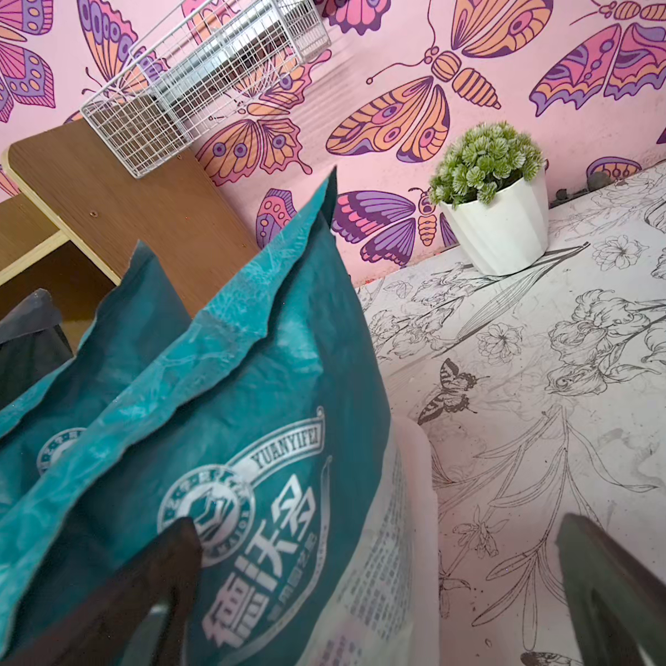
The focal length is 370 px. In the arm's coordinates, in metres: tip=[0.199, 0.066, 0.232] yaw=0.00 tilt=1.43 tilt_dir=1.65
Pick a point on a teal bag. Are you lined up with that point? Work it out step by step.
Teal bag: at (6, 473)
Spot straight below the gripper: below the picture
Offset right in the picture ≈ -0.147 m
Offset up in the picture ≈ 0.039 m
Picture right, in the arm's axes = (cos(yaw), sin(yaw)) = (cos(0.00), sin(0.00)) = (1.000, 0.000)
Picture up, in the arm's axes = (-sin(yaw), cos(yaw)) = (0.000, 1.000)
Move = offset right * picture right + offset up * picture up = -0.147 * (1.000, 0.000) + 0.039 * (0.000, 1.000) = (-0.147, 0.039) m
Target = tip + move = (0.199, 0.066) + (-0.147, 0.039) = (0.052, 0.105) m
Length of the move = sqrt((-0.147)^2 + 0.039^2) = 0.152 m
Lined up (within 0.02 m)? 0.152 >= 0.02, so no
